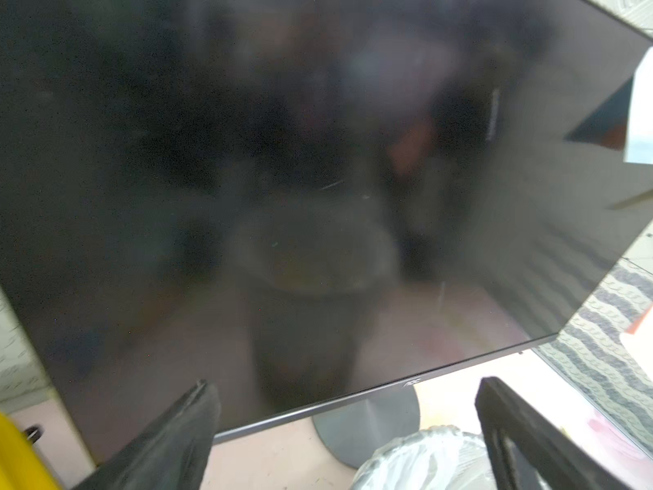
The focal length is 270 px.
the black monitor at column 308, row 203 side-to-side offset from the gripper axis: left 0.024 meters
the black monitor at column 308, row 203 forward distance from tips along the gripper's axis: 0.090 meters
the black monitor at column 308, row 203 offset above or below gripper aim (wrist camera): up 0.033 meters
